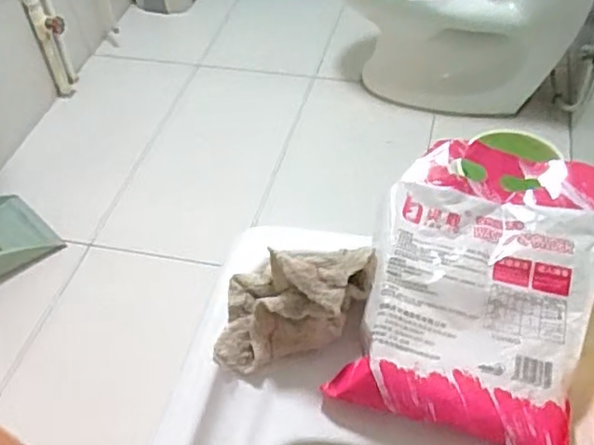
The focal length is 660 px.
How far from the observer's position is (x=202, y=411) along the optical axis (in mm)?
455

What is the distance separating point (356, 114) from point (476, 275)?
1.736 metres

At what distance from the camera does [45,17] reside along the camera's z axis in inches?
80.65

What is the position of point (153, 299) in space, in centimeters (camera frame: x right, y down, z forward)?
(-40.2, 21.5, 184.5)

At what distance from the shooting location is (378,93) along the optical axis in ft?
7.155

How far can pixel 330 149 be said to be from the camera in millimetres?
2248

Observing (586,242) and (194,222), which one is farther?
(194,222)

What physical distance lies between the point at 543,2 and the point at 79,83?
1493mm

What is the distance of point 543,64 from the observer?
186.8 centimetres

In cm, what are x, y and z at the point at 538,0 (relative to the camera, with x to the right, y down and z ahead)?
(63.7, -58.5, 172.1)

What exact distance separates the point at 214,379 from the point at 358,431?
0.109 meters

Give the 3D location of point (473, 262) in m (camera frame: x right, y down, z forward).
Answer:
(0.134, 0.031, 0.495)

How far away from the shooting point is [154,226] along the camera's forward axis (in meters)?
2.373

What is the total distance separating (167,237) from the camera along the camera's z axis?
2.382 meters

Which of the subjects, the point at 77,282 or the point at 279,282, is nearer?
the point at 279,282

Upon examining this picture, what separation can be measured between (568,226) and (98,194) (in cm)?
201.4

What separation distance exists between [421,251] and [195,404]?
201 millimetres

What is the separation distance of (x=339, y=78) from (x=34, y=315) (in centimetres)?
119.3

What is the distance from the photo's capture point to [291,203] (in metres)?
2.354

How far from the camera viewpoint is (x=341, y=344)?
49.2 cm

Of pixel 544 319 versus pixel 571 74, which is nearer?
pixel 544 319

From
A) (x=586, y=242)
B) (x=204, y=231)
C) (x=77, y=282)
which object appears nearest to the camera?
(x=586, y=242)

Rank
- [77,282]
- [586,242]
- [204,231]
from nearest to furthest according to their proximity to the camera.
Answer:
[586,242], [77,282], [204,231]
